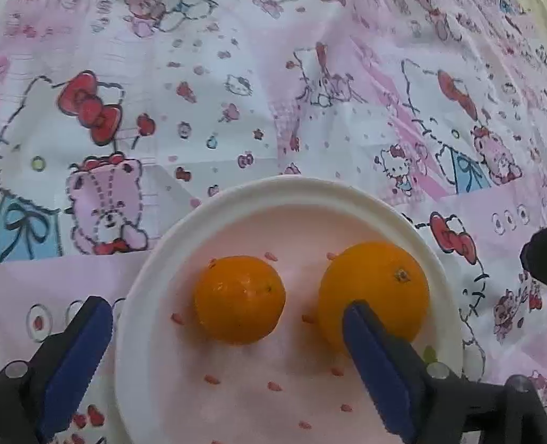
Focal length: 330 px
- Identify the one closer to the camera: pixel (396, 353) or pixel (317, 282).
[A] pixel (396, 353)
[B] pixel (317, 282)
- A
- In this image, which is closer: pixel (105, 182) or pixel (176, 417)?
[A] pixel (176, 417)
[B] pixel (105, 182)
- A
- What distance is pixel (94, 27) from the camera at?
[A] 11.7 cm
[B] 20.0 cm
[C] 6.8 cm
[D] 34.4 cm
- B
- Measure the straight-line distance from pixel (8, 311) to pixel (396, 353).
[A] 17.1 cm
[B] 28.7 cm
[C] 48.0 cm
[D] 80.5 cm
- A
- For this image, determine the depth of pixel (44, 151).
[A] 31.8 cm
[B] 7.3 cm
[C] 15.3 cm
[D] 3.5 cm
- C
- Range to pixel (8, 311)?
[A] 25.2 cm
[B] 12.1 cm
[C] 5.8 cm
[D] 2.8 cm
- B
